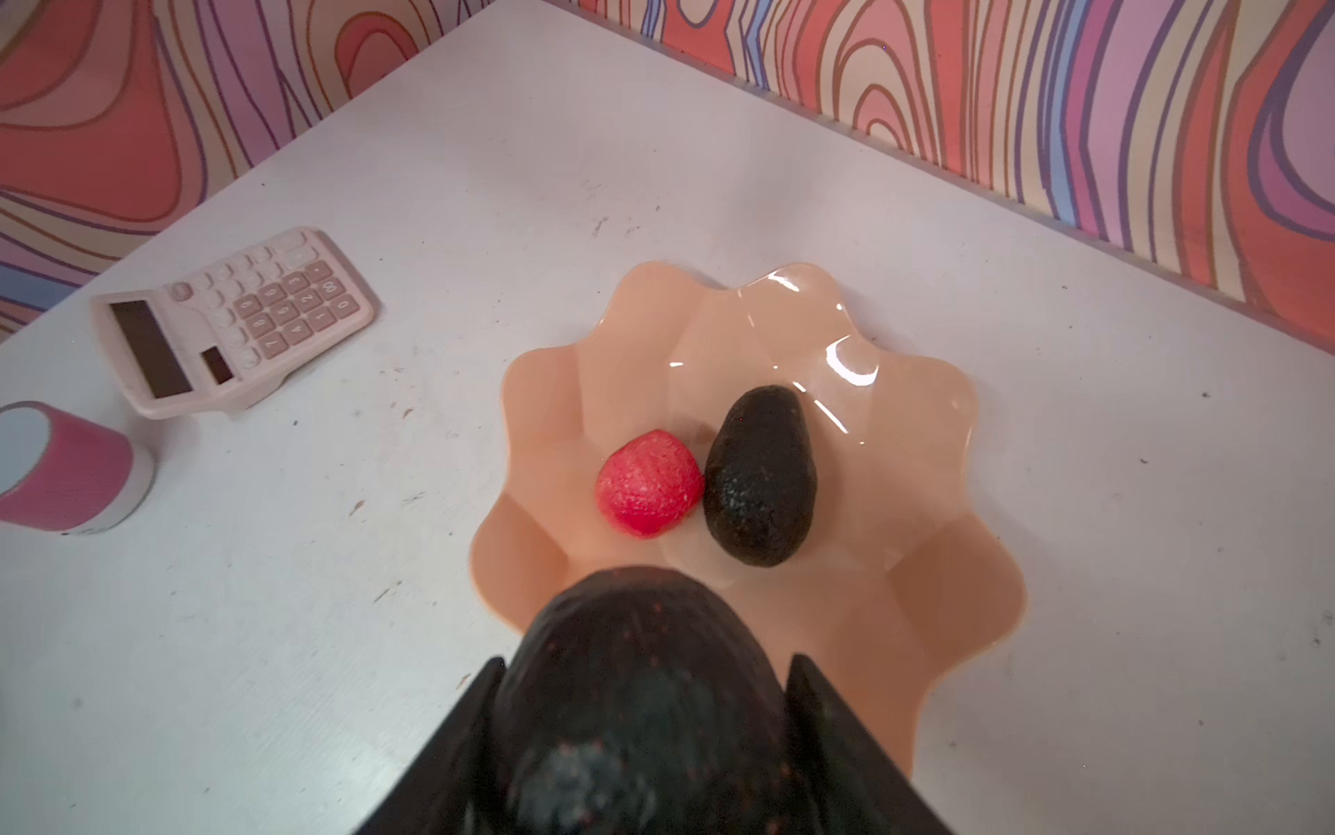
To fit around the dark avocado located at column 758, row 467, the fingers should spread 5.6 cm.
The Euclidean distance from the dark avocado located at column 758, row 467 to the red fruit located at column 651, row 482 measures 5.5 cm.
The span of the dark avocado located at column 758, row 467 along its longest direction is 8.9 cm.
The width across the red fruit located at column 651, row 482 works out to 5.4 cm.
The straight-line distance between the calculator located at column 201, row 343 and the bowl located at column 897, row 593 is 45.9 cm.
